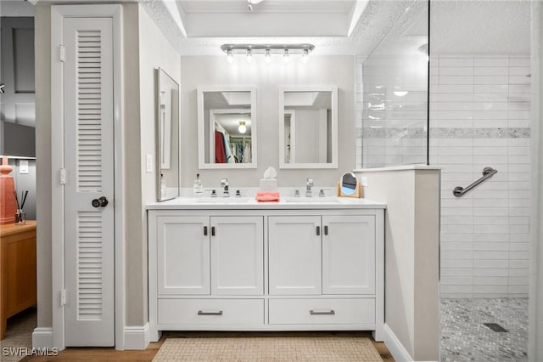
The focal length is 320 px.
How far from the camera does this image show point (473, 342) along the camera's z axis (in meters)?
2.10

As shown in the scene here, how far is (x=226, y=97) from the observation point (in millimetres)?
2873

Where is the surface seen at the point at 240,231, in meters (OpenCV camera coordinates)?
(-0.21, 0.35, 2.18)

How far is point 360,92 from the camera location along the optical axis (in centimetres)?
285

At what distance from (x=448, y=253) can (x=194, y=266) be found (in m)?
2.23

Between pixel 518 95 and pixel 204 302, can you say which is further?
pixel 518 95

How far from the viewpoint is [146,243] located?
7.03 ft

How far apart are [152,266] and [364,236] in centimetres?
146

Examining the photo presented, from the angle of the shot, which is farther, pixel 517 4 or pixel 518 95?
pixel 518 95

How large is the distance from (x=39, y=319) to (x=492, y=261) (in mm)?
3595

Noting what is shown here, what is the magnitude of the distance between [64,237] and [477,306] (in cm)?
323

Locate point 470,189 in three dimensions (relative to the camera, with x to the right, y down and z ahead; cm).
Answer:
(165, 7, 263)

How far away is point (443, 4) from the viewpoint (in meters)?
2.24

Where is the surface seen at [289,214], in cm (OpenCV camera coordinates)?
(13, 23, 217)

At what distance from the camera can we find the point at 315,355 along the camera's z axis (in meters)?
1.99

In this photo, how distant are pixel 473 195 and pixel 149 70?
2.89 meters

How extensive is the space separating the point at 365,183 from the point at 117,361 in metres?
2.14

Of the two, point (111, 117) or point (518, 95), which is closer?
point (111, 117)

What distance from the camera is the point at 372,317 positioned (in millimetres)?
2162

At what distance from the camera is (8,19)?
102 inches

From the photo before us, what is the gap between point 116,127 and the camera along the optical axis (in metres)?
2.03
